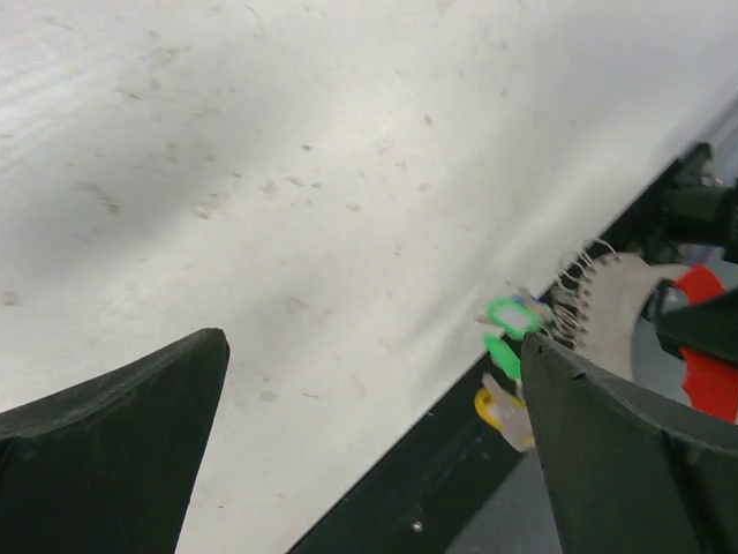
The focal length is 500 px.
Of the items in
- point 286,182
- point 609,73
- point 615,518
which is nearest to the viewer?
point 615,518

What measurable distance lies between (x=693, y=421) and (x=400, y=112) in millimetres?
283

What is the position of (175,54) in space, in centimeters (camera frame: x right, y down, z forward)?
(-9.5, -11.0, 25.0)

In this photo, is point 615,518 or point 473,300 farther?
point 473,300

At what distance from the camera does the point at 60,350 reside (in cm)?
24.7

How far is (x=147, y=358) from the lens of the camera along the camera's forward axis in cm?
11.7

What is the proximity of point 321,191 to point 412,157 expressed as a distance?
0.238 ft

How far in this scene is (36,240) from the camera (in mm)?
234

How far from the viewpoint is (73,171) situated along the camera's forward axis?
0.24 meters

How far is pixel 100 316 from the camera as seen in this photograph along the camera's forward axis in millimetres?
254

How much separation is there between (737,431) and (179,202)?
0.25 m

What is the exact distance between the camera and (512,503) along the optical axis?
48.2cm

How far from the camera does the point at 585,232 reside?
464 mm

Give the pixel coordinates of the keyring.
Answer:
[707,369]

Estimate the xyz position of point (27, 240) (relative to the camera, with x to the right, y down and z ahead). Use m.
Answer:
(-0.155, -0.016, 0.232)

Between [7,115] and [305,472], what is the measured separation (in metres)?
0.26

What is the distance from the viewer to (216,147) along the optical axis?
10.60 inches

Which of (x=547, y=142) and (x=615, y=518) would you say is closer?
(x=615, y=518)
